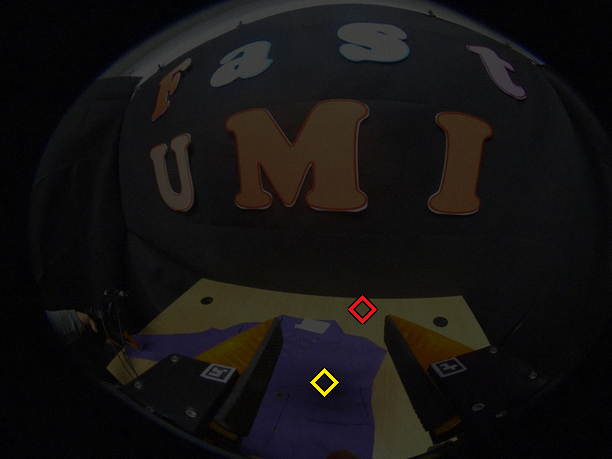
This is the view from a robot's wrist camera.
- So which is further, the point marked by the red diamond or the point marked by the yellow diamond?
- The point marked by the red diamond.
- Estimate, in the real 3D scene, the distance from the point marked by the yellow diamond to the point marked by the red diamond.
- 13.6 in
